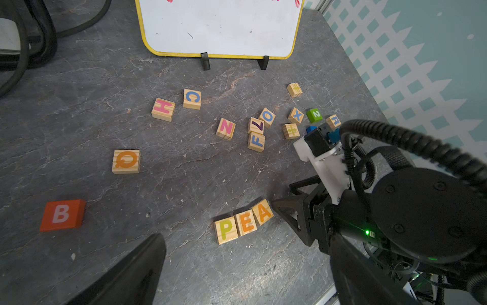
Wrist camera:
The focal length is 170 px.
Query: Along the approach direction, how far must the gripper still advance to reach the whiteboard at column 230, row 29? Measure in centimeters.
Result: About 35 cm.
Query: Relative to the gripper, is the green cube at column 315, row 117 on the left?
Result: no
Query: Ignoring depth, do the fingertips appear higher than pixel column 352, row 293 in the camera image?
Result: Yes.
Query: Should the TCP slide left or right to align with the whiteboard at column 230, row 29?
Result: My answer: left.
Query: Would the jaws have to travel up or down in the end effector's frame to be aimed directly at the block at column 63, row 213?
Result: Go down.
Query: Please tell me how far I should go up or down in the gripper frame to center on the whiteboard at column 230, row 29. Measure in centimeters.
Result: The gripper should go 13 cm up.
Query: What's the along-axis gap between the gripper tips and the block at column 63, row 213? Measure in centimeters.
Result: Still 8 cm.
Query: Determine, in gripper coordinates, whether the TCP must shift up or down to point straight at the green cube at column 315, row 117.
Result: Move down.
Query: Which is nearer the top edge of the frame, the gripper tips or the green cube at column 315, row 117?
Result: The green cube at column 315, row 117 is closer to the top edge than the gripper tips.
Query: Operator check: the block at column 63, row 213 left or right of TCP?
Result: Left, no doubt.
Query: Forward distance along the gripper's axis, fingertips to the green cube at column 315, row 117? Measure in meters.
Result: The green cube at column 315, row 117 is 0.34 m ahead.
